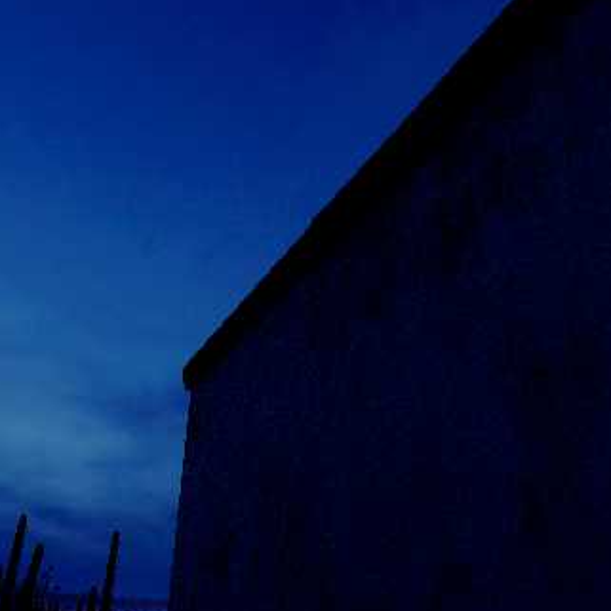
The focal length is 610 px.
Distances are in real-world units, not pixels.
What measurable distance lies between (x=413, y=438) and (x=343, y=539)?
2.50ft

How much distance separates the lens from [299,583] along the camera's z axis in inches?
138

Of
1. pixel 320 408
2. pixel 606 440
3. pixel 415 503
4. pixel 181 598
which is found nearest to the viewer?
pixel 606 440

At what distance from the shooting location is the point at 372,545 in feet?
9.68

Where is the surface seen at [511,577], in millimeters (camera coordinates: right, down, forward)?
(745, 982, 2149)

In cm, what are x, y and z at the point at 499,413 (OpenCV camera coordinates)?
(78, 44, 239)

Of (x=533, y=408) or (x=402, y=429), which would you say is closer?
(x=533, y=408)

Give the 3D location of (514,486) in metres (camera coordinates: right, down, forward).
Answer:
(0.79, 0.68, 2.24)

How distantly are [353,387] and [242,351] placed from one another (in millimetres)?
2045

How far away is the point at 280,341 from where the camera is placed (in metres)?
4.62

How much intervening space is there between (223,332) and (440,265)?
10.1 feet

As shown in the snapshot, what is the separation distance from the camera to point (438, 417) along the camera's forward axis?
273 cm

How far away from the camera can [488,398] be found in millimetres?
2472

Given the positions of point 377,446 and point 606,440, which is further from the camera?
point 377,446

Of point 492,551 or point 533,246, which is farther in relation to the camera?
point 533,246

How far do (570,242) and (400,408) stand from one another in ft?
3.84

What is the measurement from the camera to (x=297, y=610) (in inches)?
136

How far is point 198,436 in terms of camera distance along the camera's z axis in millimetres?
5920

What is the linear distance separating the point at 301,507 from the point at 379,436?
0.90 meters

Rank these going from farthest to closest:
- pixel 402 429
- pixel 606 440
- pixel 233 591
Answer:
pixel 233 591, pixel 402 429, pixel 606 440

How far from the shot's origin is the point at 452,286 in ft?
9.42

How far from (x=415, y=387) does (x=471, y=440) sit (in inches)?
19.2

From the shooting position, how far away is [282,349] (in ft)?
14.9
